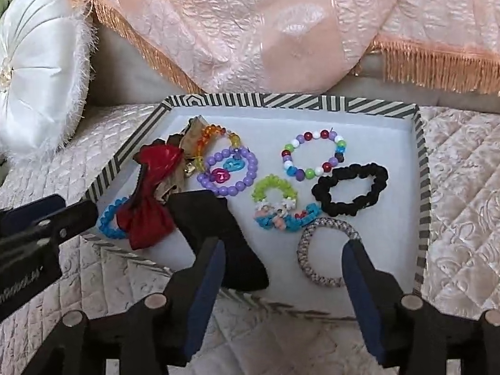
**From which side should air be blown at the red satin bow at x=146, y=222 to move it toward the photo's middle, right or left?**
left

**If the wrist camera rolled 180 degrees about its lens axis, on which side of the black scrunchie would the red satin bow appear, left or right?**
right

